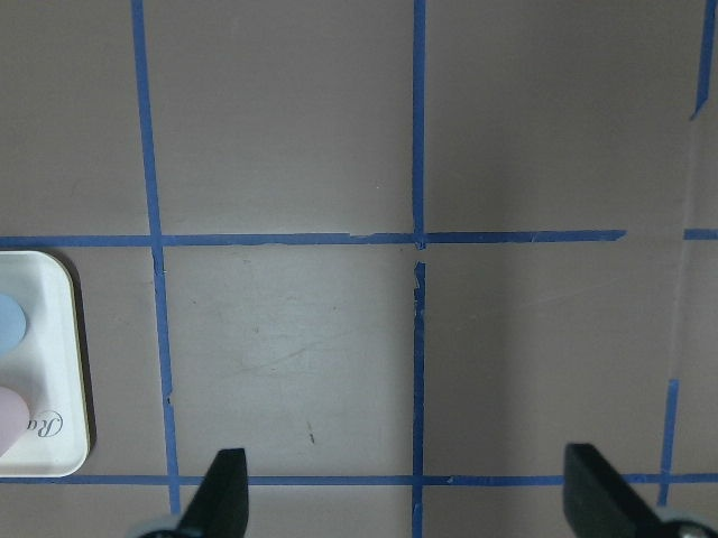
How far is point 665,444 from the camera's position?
0.500 m

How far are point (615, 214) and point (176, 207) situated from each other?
1.292 feet

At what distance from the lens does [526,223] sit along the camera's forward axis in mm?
467

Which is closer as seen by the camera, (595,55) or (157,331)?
(595,55)

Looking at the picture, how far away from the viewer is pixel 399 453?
506 mm

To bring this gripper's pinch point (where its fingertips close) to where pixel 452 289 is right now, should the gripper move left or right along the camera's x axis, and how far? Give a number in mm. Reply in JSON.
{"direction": "right", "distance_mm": 71}

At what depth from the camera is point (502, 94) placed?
449 mm

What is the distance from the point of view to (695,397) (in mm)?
492

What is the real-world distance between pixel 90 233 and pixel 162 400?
171 millimetres

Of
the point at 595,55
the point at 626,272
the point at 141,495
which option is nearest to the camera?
the point at 595,55

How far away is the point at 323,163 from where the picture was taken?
461 millimetres

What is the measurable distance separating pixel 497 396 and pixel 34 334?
442mm

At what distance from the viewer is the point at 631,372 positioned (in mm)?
489

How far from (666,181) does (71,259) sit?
0.542 metres

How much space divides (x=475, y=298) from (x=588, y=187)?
140 mm

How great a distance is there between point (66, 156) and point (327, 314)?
0.273 meters

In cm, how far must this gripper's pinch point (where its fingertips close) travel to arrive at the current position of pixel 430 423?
35.6

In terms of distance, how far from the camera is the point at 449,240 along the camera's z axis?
0.471 m

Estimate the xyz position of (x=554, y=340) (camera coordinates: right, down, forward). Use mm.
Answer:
(179, 64, 485)

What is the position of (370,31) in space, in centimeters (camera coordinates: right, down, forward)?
(0.7, -20.4, 44.3)

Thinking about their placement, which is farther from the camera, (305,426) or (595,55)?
(305,426)

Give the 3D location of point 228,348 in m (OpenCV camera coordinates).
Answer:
(-0.126, 0.073, 0.491)

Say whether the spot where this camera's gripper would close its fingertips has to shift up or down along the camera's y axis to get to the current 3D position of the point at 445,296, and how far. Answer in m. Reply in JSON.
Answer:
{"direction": "up", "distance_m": 0.034}

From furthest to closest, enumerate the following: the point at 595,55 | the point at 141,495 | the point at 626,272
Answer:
the point at 141,495 > the point at 626,272 > the point at 595,55

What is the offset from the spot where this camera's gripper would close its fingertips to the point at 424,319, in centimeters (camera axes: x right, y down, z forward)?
(4.6, -1.2, 32.4)

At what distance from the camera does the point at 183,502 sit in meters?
0.519

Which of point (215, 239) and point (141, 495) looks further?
point (141, 495)
